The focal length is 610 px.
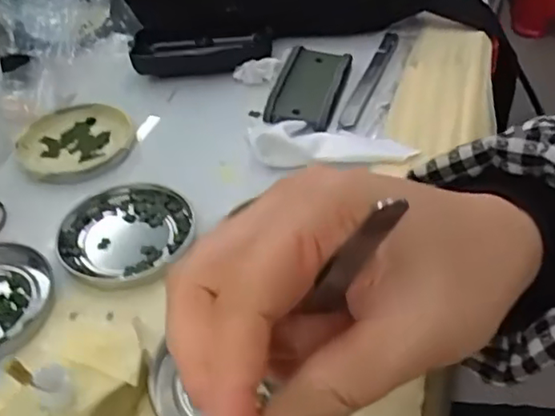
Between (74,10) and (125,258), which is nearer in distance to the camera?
(125,258)

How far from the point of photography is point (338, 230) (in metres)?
0.17

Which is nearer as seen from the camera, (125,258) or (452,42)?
(125,258)

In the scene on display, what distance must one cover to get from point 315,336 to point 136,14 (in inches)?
16.22

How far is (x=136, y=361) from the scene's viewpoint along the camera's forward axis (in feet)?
0.84

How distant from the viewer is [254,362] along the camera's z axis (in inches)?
6.18

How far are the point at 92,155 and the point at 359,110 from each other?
18.8 centimetres

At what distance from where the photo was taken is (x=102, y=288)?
0.33 meters

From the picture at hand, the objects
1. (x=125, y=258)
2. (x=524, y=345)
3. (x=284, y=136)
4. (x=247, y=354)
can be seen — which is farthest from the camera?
(x=284, y=136)

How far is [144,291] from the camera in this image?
322 millimetres

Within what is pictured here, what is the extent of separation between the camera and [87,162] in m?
0.41

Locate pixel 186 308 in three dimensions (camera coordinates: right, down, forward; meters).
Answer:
(-0.027, 0.029, 0.178)

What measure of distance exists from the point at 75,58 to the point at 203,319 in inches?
15.27

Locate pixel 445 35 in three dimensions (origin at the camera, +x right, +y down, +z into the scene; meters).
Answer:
(0.136, -0.140, 0.506)

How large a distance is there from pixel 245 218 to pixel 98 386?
0.366 ft

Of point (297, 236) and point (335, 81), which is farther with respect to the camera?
point (335, 81)

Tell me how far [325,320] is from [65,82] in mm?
365

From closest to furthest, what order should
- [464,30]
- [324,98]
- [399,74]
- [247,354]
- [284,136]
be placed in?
1. [247,354]
2. [284,136]
3. [324,98]
4. [399,74]
5. [464,30]

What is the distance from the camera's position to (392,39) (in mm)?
500

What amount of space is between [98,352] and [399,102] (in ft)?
0.92

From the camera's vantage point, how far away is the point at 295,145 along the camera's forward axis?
1.257 feet

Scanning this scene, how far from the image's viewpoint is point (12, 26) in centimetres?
48.9

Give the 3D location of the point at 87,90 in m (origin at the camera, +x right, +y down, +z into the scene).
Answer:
(-0.153, -0.095, 0.488)
